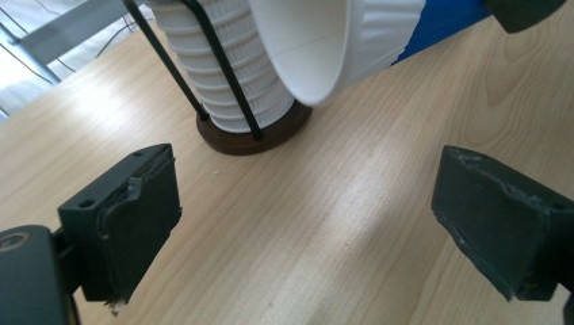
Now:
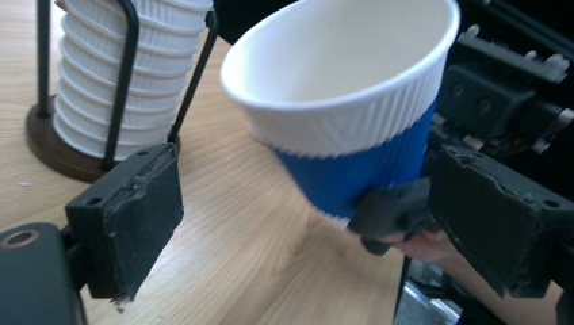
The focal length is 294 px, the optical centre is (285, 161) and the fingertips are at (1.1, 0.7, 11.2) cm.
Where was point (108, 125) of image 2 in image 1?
[237, 103]
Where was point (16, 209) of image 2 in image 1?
[219, 191]
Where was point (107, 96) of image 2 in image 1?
[223, 81]
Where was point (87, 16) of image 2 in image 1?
[172, 28]
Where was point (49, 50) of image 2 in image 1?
[179, 72]
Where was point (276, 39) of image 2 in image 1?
out of view
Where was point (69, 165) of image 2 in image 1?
[235, 147]
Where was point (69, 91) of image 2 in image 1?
[202, 92]
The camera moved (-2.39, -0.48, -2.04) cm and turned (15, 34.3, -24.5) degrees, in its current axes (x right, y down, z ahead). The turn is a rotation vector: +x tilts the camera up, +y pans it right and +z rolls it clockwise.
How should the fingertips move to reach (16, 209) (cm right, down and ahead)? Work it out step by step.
Same point in image 1: (219, 191)
Lens distortion: small
Without the rotation = (219, 191) rotated by (-15, -34.3, 24.5) degrees = (-72, 207)
Shift in x = -72 - 16 = -88 px
Pixels from centre = -72 - 285 = -357 px
Depth = (focal length · move right - pixels from centre · move ahead) / shift = (294 · (-2.39) - (-357) · (-2.04)) / (-88) = (-702.66 - 728.28) / (-88) = -1430.94 / (-88) = 16.3 cm
Right of the camera ≈ -15.1 cm
Down from the camera ≈ 2.6 cm
Offset = (right, down, depth) - fingertips = (-15.1, 2.6, 16.3) - (1.1, 0.7, 11.2) = (-16.2, 1.9, 5.1) cm
Between the fingers? no
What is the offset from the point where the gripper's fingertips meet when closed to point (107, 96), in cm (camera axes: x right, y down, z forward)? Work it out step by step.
Same point in image 1: (223, 81)
Lens distortion: small
Without the rotation = (223, 81) rotated by (-15, -34.3, 24.5) degrees = (38, 78)
Shift in x = 38 - 107 = -69 px
Pixels from centre = 38 - 285 = -247 px
Depth = (focal length · move right - pixels from centre · move ahead) / shift = (294 · (-2.39) - (-247) · (-2.04)) / (-69) = (-702.66 - 503.88) / (-69) = -1206.54 / (-69) = 17.5 cm
Right of the camera = (x - centre x) · depth / focal length = (107 - 285) · 17.5 / 294 = -10.6 cm
Down from the camera = (y - centre y) · depth / focal length = (96 - 161) · 17.5 / 294 = -3.9 cm
Offset = (right, down, depth) - fingertips = (-10.6, -3.9, 17.5) - (1.1, 0.7, 11.2) = (-11.7, -4.6, 6.3) cm
Between the fingers? no
